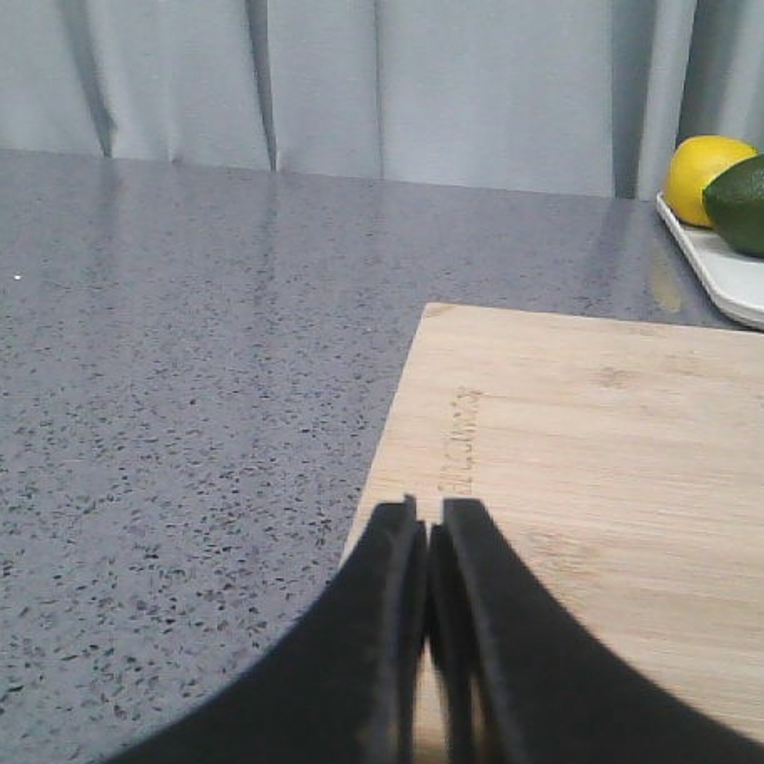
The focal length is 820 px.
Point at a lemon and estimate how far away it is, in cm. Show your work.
Position in the image: (702, 157)
Edges: (676, 215), (725, 137)
Apparent size = √((725 - 676)² + (215 - 137)²) = 92 px
Physical size ≈ 6.0 cm
Distance from the camera = focal length × physical size / apparent size = 820 × 6.0 / 92 = 53.5 cm
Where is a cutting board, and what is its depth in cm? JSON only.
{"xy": [736, 500], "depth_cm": 24.6}
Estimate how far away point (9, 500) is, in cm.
25.2
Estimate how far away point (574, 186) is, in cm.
66.7
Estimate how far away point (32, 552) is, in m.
0.231
